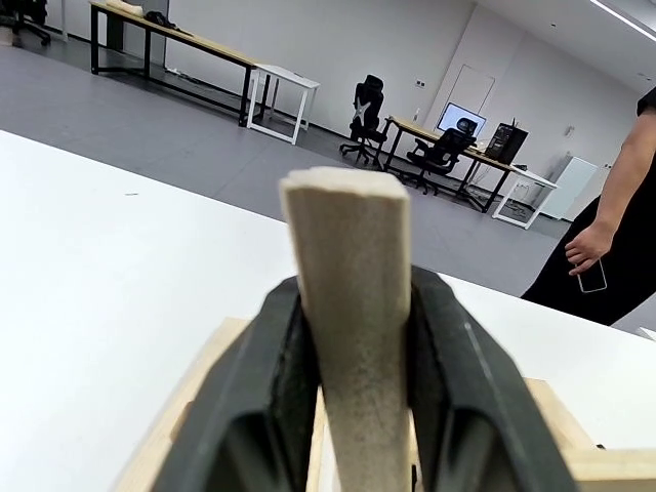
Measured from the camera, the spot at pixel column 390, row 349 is 70 millimetres away.
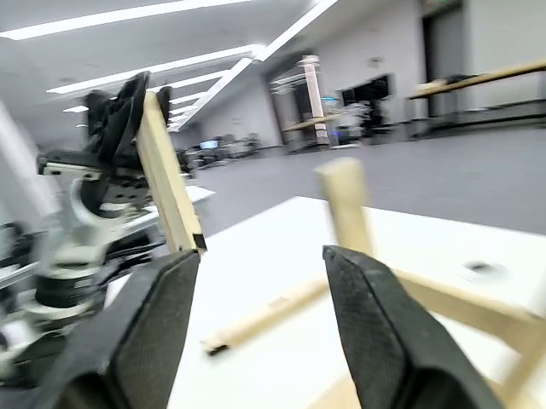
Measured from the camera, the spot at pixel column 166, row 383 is 70 millimetres away.
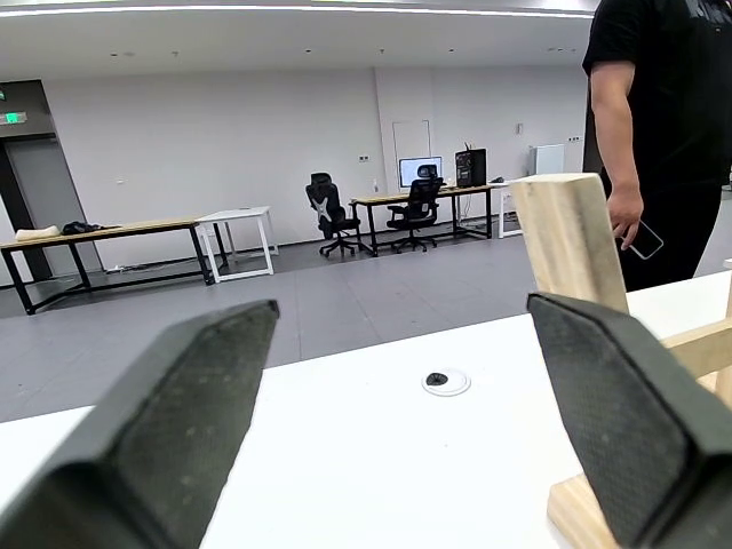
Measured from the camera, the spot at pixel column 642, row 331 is 66 millimetres away.
